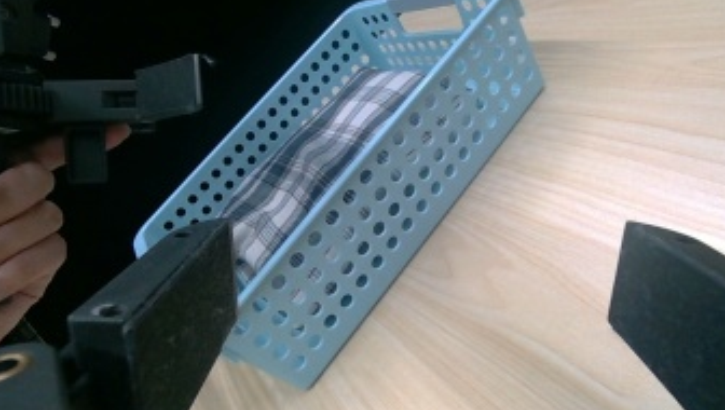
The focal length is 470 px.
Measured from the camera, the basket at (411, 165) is 11 inches away.
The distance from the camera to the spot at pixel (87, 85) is 9 inches.
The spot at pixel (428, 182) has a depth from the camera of 12 inches.
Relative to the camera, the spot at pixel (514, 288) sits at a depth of 10 inches.
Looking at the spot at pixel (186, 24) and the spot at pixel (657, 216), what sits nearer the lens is the spot at pixel (657, 216).
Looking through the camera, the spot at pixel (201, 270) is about 3 inches away.
